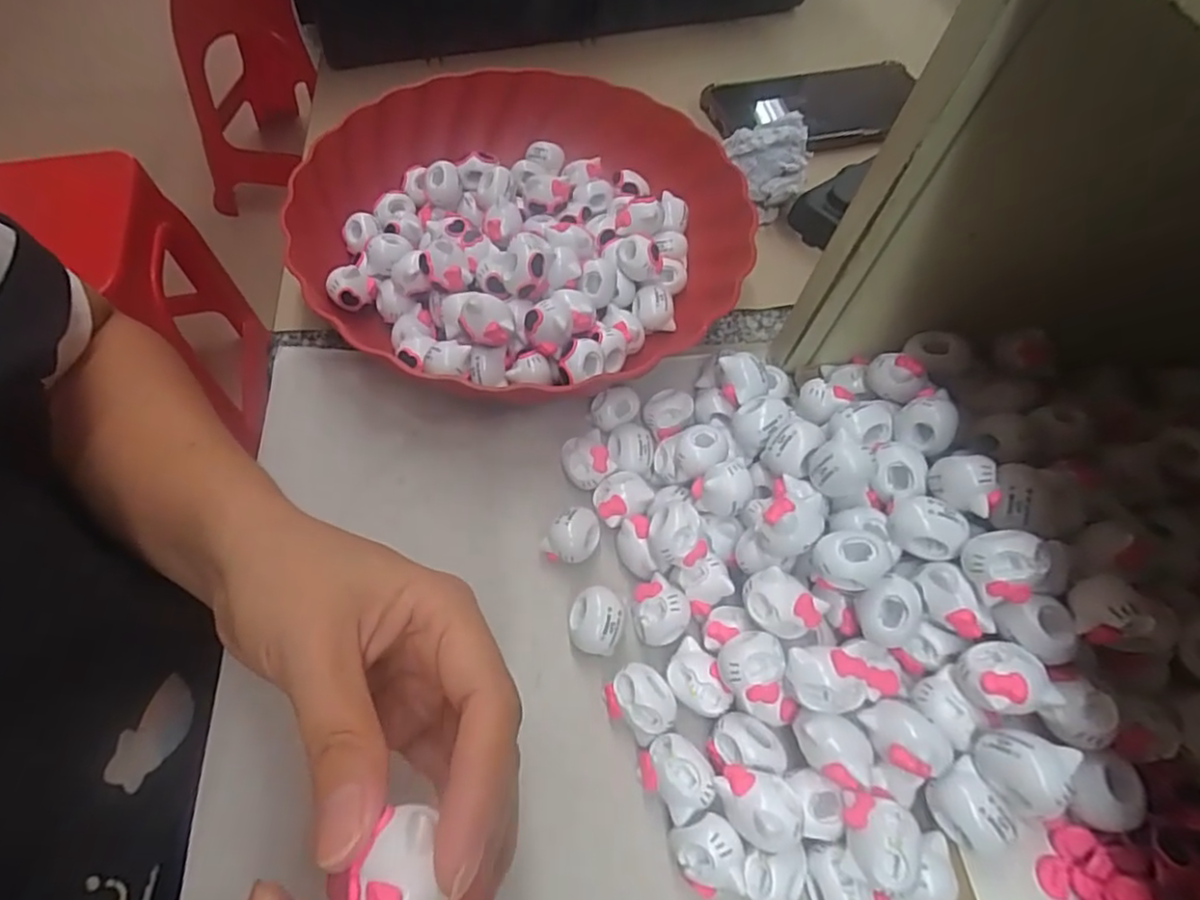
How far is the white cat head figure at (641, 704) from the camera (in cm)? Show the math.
Edge pixels: (615, 674), (671, 730)
Actual size ≈ 3.0 cm
Apparent size = √((671 − 615)² + (730 − 674)²) = 79 px
Focal length ≈ 640 px
Depth = focal length × actual size / apparent size = 640 × 3.0 / 79 = 24.3 cm
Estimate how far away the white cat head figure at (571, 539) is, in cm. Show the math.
Edge pixels: (542, 542), (600, 542)
Actual size ≈ 2.5 cm
Apparent size = 600 − 542 = 58 px
Depth = focal length × actual size / apparent size = 640 × 2.5 / 58 = 27.6 cm
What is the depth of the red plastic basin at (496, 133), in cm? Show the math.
Edge pixels: (283, 234), (756, 234)
Actual size ≈ 27.5 cm
Apparent size = 756 − 283 = 473 px
Depth = focal length × actual size / apparent size = 640 × 27.5 / 473 = 37.2 cm
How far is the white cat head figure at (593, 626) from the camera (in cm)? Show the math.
Edge pixels: (597, 586), (597, 657)
Actual size ≈ 2.9 cm
Apparent size = 657 − 586 = 71 px
Depth = focal length × actual size / apparent size = 640 × 2.9 / 71 = 26.1 cm
